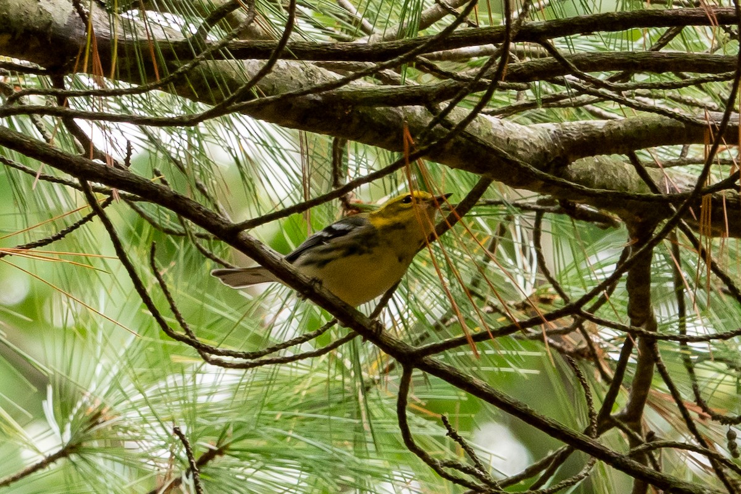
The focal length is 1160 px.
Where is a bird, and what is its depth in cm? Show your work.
Pixel: (358, 250)
Opposite edges: (229, 286), (449, 195)
Size in pixels = √((449 - 229)² + (286 - 195)²) = 238 px
True size ≈ 11.3 cm
Distance = focal length · true size / size in pixels = 1160 · 11.3 / 238 = 55.1 cm
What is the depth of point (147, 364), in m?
0.574
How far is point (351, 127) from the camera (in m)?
0.452
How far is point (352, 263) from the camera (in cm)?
54.6
